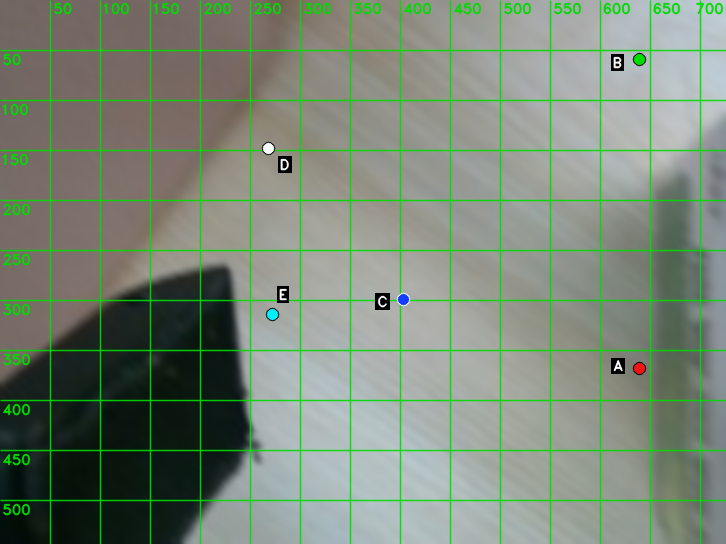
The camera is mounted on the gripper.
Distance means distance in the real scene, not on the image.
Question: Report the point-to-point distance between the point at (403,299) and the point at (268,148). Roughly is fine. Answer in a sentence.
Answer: I get 5 cm.

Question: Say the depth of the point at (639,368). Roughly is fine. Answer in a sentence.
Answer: Its depth is about 20 cm.

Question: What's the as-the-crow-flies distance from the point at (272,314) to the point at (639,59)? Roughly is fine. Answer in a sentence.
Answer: The distance is about 11 cm.

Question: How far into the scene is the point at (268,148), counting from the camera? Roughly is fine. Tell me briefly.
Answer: Close to 22 cm.

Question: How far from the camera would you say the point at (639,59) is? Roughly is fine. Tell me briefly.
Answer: Roughly 20 cm.

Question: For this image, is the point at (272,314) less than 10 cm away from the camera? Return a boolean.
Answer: false

